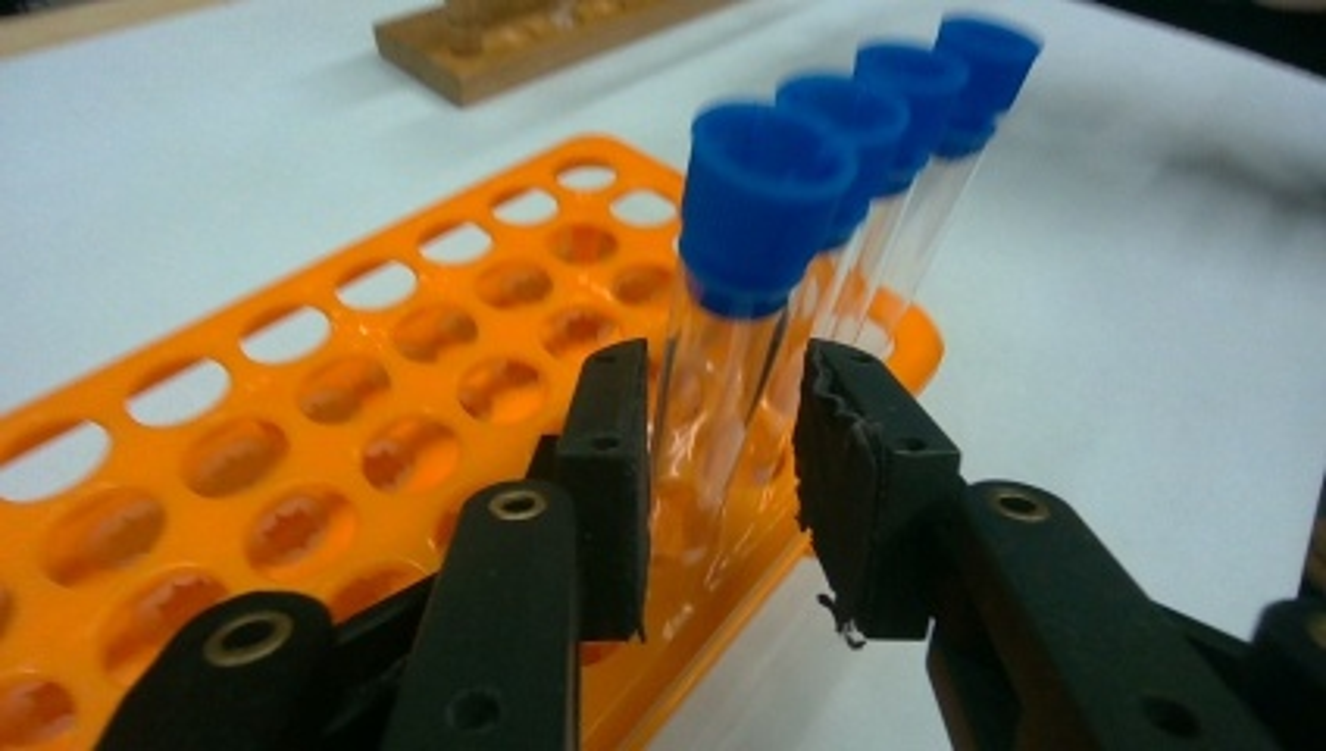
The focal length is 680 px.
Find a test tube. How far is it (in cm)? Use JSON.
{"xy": [777, 226], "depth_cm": 6.2}
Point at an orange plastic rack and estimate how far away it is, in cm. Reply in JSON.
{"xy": [264, 461], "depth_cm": 13.0}
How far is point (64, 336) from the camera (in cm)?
20.3
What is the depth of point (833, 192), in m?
0.061
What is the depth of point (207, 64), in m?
0.313
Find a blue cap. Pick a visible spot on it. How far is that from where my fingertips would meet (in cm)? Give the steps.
Where the fingertips would meet: pixel (720, 422), depth ≈ 11.4 cm
Blue cap: pixel (792, 148), depth ≈ 6.6 cm
Ahead = object depth - fingertip depth = 6.6 - 11.4 = -4.8 cm
Right of the fingertips ≈ 0.3 cm
Down from the fingertips ≈ -3.0 cm
Distance = sqrt(ahead^2 + right^2 + down^2) = sqrt((-4.8)^2 + 0.3^2 + (-3.0)^2) = 5.7 cm
